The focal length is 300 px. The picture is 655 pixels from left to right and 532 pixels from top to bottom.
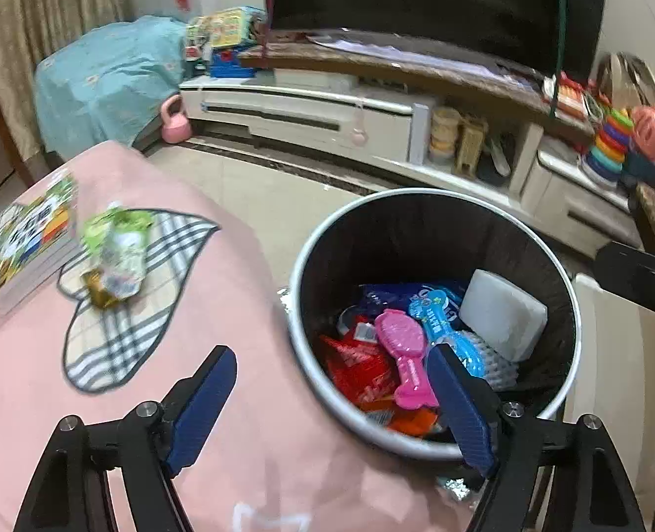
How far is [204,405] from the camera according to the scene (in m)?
0.08

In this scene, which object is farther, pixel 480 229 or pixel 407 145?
pixel 407 145

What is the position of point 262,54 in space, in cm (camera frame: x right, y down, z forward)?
(-23.9, -77.7, 90.8)

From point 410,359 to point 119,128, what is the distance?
155.3 cm

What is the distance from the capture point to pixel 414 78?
2.453 ft

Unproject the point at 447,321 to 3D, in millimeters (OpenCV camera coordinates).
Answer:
(101, 47, 240)

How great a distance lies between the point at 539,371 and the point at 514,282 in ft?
0.29

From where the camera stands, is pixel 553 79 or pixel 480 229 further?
pixel 553 79

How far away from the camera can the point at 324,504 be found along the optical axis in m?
0.12

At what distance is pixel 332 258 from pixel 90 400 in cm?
21.9

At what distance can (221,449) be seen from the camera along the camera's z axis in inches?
5.75

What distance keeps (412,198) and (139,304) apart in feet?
0.78

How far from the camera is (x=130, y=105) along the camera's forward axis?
1082 millimetres

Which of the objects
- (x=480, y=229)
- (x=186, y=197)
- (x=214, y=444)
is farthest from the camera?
(x=186, y=197)

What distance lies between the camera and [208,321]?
7.84 inches

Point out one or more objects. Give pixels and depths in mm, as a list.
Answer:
- crumpled green wrapper [116,250]: 218 mm
- pink toy brush [405,350]: 222 mm
- white sponge block [504,314]: 207 mm
- pink kettlebell [174,121]: 1318 mm
- pink-covered table [255,437]: 151 mm
- TV cabinet [323,117]: 981 mm

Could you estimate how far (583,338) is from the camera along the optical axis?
539 mm

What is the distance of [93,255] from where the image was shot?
205 mm
